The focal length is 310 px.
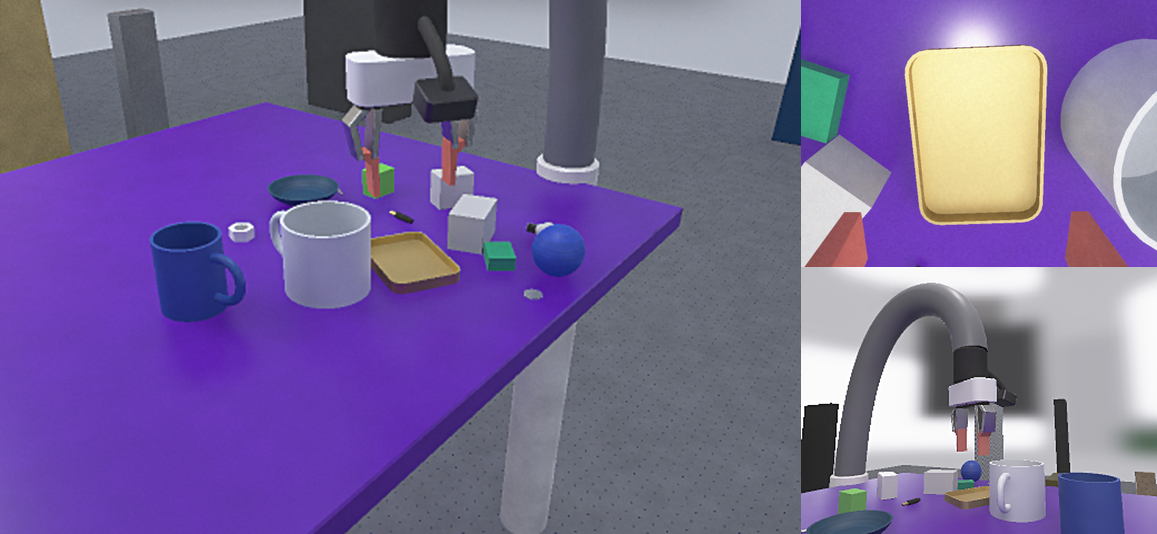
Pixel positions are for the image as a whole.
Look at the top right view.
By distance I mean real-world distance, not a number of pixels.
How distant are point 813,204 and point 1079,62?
0.563 feet

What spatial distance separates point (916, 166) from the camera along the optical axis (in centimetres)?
19.4

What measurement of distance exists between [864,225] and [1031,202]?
120 millimetres

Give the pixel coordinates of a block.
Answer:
[819,202]

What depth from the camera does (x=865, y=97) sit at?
0.193 meters

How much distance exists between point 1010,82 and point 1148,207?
0.103m

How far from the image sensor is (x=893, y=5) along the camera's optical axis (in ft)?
0.578

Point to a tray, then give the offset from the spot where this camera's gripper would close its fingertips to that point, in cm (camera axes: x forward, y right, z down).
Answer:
[978, 133], offset (7.7, 0.5, -4.0)

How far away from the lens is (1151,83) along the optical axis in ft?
0.398

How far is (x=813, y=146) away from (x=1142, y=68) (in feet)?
0.638

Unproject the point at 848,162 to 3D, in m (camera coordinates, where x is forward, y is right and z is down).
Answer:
(0.184, -0.078, 0.017)

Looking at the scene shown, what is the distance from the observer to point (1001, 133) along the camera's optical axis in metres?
0.199

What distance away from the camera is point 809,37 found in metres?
0.180

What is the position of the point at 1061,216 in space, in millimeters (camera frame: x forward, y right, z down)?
(222, 58, 58)

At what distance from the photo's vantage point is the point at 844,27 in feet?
0.588

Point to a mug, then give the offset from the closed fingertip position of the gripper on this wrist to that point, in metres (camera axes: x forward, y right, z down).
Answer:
(1155, 145), offset (0.081, 0.117, -0.033)

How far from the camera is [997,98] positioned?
19.1cm
